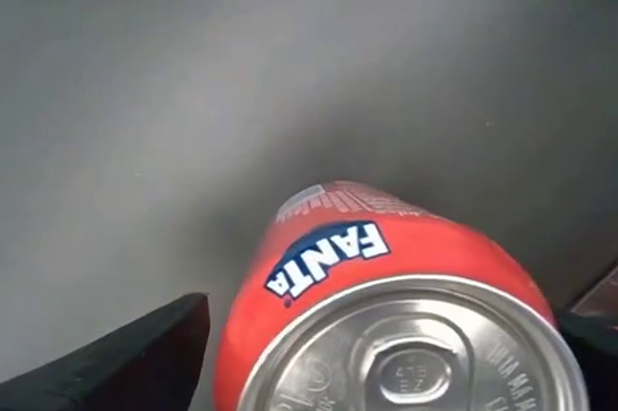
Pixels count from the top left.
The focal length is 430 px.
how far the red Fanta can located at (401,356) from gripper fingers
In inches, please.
1.7 in
